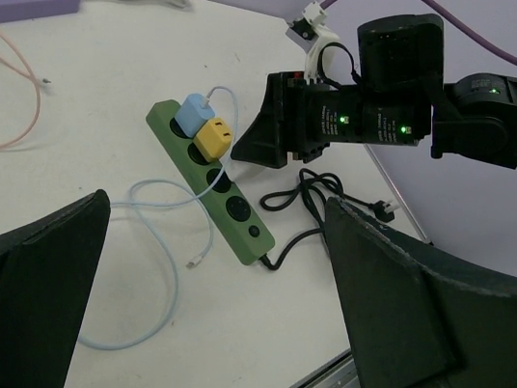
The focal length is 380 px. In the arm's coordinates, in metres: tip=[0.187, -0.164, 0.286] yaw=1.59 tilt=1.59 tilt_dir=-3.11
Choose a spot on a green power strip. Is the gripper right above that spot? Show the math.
Green power strip: pixel (237, 221)
Going straight down, the gripper lands at: (60, 351)
Offset right in the image ≈ 0.161 m
Offset up in the image ≈ 0.169 m
Image right, in the arm's axes = (cos(yaw), sin(yaw)) = (cos(1.59), sin(1.59)) = (-0.019, 1.000)
Image up, in the arm's axes = (-sin(yaw), cos(yaw)) = (-1.000, -0.019)
Move = offset right * image right + offset up * image up = 0.161 * (-0.019, 1.000) + 0.169 * (-1.000, -0.019) = (-0.172, 0.158) m
Target = tip + move = (0.187, -0.164) + (-0.172, 0.158) = (0.015, -0.006) m
Length of the move = sqrt((-0.172)^2 + 0.158^2) = 0.234 m
Lined up (within 0.02 m)? 0.234 >= 0.02, so no
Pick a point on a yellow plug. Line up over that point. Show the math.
Yellow plug: pixel (214, 137)
Going straight down, the gripper lands at: (60, 351)
Offset right in the image ≈ 0.099 m
Offset up in the image ≈ 0.248 m
Image right, in the arm's axes = (cos(yaw), sin(yaw)) = (cos(1.59), sin(1.59)) = (-0.019, 1.000)
Image up, in the arm's axes = (-sin(yaw), cos(yaw)) = (-1.000, -0.019)
Move = offset right * image right + offset up * image up = 0.099 * (-0.019, 1.000) + 0.248 * (-1.000, -0.019) = (-0.250, 0.094) m
Target = tip + move = (0.187, -0.164) + (-0.250, 0.094) = (-0.063, -0.070) m
Length of the move = sqrt((-0.250)^2 + 0.094^2) = 0.267 m
Already lined up (within 0.02 m)? 0.267 >= 0.02, so no
